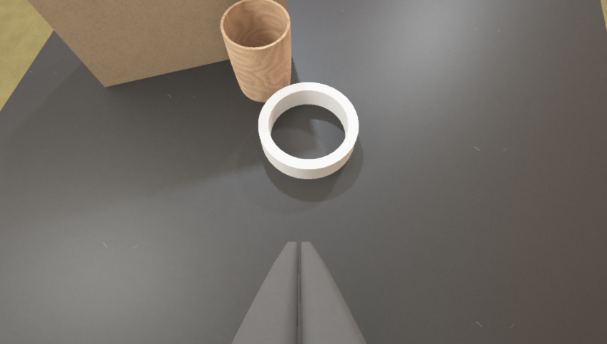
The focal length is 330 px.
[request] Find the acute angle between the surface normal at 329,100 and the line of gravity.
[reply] 89 degrees
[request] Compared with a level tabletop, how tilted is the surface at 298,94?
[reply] 89 degrees
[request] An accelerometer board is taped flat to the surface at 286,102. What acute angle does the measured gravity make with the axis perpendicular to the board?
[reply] 90 degrees
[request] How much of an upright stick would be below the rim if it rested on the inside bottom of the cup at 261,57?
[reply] 7.5 cm
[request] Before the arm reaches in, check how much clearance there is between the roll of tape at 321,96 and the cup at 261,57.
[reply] 0.6 cm
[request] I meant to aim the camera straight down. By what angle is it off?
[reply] 23 degrees
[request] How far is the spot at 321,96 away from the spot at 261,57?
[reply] 7.5 cm
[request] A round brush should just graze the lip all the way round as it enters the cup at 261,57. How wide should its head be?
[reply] 5.6 cm
